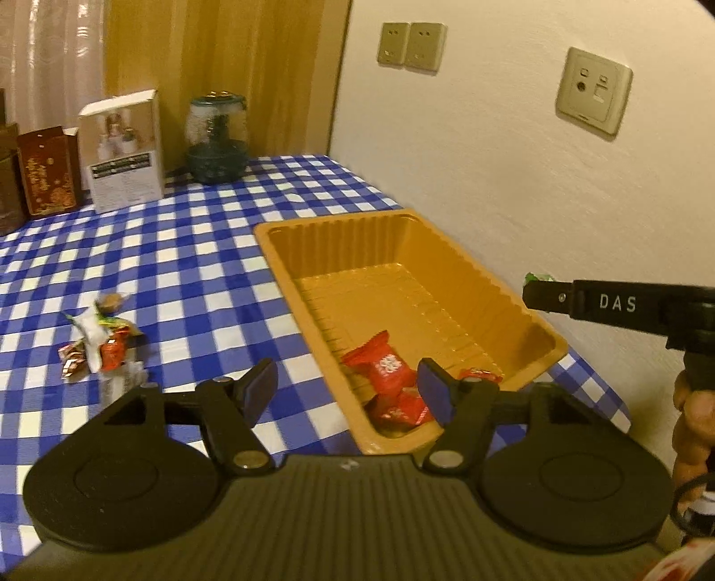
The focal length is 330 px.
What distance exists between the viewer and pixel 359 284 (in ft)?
1.28

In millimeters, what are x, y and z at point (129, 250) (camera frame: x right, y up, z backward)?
(-297, 43, -384)

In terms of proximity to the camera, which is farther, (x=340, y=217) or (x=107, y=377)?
(x=340, y=217)

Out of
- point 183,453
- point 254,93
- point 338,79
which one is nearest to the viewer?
point 183,453

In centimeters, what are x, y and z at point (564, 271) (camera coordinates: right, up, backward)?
(25.9, 1.3, -34.0)

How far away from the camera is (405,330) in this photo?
339 millimetres

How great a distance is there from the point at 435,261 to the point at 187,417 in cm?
34.3

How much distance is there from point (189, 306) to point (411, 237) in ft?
0.90

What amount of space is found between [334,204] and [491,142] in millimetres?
275

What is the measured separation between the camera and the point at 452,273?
14.32 inches

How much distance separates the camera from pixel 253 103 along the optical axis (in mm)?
609

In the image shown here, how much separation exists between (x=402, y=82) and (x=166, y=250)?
46.7 cm

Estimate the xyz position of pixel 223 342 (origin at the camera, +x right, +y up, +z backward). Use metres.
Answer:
(-0.117, -0.056, -0.294)

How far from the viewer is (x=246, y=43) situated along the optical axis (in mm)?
516

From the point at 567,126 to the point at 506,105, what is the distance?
0.09m

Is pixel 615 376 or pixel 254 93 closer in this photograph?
pixel 615 376

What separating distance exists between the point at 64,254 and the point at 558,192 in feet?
2.18

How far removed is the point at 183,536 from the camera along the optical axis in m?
0.04

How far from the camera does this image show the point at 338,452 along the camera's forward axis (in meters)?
0.23

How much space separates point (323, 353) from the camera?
221mm

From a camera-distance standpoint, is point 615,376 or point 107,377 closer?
point 107,377

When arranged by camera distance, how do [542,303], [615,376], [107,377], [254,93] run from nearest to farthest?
[542,303] < [107,377] < [615,376] < [254,93]

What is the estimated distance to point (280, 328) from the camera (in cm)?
31.8
